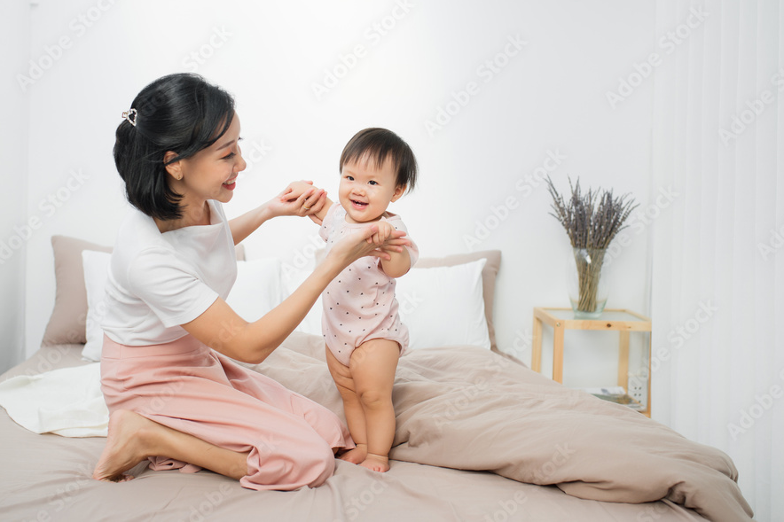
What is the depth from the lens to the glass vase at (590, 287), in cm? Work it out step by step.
Opposite edges: (587, 248), (587, 318)
Real size across the view ≈ 33.7 cm
Size in the image = 318 − 248 = 70 px
Focal length ≈ 560 px
Depth = focal length × real size ÷ size in the image = 560 × 33.7 ÷ 70 = 269.6 cm
